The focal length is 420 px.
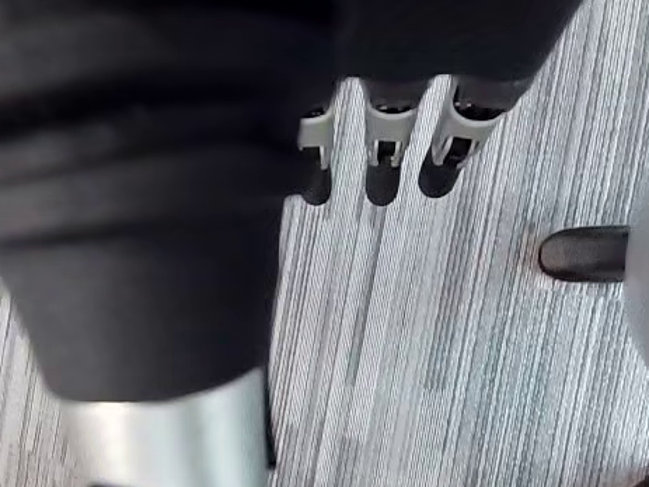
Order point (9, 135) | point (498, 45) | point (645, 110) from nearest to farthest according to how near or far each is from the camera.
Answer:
point (9, 135)
point (498, 45)
point (645, 110)

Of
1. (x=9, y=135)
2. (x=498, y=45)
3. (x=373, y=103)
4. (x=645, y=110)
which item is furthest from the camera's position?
(x=645, y=110)

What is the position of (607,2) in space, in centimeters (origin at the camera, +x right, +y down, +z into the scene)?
(37.6, -31.8, 60.0)

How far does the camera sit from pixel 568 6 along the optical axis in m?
0.09

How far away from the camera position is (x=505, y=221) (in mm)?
574

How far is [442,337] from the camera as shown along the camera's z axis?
56.4 centimetres

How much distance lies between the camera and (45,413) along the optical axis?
2.616 ft

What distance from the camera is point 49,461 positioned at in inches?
30.23

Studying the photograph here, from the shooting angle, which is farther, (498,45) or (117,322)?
(498,45)

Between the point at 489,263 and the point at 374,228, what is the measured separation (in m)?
0.17

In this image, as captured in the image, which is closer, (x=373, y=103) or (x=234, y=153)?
(x=234, y=153)

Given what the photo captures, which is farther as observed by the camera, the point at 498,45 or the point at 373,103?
the point at 373,103

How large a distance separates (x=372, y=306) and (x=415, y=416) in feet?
0.53

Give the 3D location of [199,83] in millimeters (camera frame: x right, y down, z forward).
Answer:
(-13, -16, 44)

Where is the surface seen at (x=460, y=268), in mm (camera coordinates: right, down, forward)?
(185, 35, 578)

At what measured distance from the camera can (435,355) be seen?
562mm

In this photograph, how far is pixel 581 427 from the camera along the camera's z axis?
0.49m

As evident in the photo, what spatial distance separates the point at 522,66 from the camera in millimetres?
102

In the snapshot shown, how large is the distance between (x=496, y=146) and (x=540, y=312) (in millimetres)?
232

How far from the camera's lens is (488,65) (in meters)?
0.09

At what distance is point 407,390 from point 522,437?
14.9 centimetres

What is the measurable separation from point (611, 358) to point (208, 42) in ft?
1.95

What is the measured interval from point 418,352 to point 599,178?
12.44 inches
